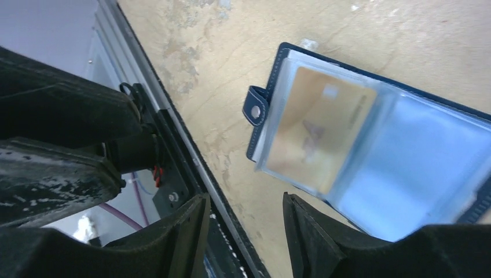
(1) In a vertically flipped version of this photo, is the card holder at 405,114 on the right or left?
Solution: right
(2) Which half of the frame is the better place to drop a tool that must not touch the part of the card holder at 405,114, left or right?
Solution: left
